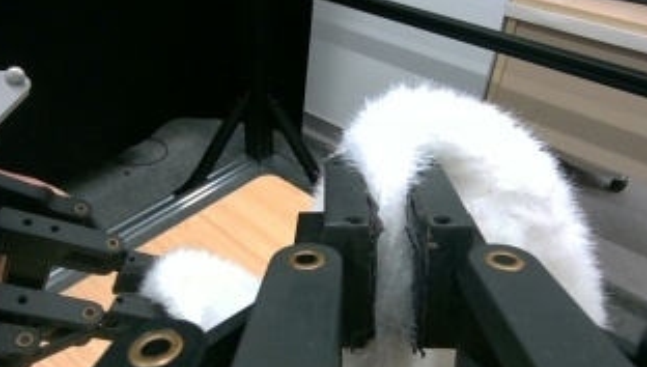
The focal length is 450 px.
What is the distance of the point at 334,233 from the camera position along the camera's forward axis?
7.9cm

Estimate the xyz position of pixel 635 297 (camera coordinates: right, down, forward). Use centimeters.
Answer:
(92.6, 33.9, 131.0)

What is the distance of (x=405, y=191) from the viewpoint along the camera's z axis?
9.4cm

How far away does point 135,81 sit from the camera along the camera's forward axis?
1.501 meters

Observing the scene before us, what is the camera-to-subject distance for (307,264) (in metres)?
0.072

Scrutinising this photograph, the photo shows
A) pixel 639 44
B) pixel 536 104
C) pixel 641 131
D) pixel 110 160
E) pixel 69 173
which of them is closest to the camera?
pixel 639 44

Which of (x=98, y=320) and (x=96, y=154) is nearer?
(x=98, y=320)

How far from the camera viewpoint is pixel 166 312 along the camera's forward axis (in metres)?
0.199

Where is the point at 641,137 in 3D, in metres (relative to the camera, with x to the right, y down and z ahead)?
(0.870, -0.124, 1.184)

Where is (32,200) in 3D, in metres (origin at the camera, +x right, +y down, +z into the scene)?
(-0.126, 0.007, 0.200)

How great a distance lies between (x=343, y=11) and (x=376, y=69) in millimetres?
235

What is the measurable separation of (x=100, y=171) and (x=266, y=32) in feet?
2.647

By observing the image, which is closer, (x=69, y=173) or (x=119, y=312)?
(x=119, y=312)

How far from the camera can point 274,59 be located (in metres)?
1.556

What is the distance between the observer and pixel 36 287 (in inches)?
8.78

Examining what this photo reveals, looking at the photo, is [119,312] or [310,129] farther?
[310,129]

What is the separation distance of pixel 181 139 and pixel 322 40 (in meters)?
0.712

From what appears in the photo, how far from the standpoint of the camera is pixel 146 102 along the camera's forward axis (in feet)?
5.185

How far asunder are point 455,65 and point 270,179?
93.0 centimetres

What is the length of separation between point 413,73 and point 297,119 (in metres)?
0.461

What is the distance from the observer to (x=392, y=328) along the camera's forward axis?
0.091 metres

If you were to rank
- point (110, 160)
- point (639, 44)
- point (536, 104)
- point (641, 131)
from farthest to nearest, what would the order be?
point (110, 160) → point (536, 104) → point (641, 131) → point (639, 44)

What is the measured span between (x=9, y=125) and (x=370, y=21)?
44.34 inches
